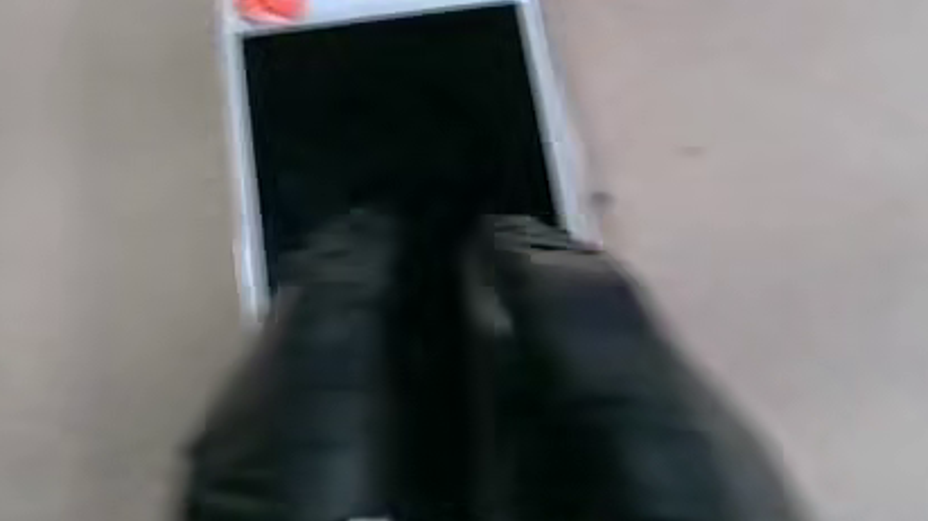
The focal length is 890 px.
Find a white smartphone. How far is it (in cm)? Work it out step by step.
Position in the image: (362, 41)
Edge pixels: (228, 140), (555, 71)
Apparent span = sqrt((555 - 228)^2 + (140 - 71)^2) = 334 px
True span ≈ 5.5 cm
Depth = focal length * true span / apparent span = 890 * 5.5 / 334 = 14.7 cm
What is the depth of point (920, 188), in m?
0.147
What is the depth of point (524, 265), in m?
0.076
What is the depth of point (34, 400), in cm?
14.6
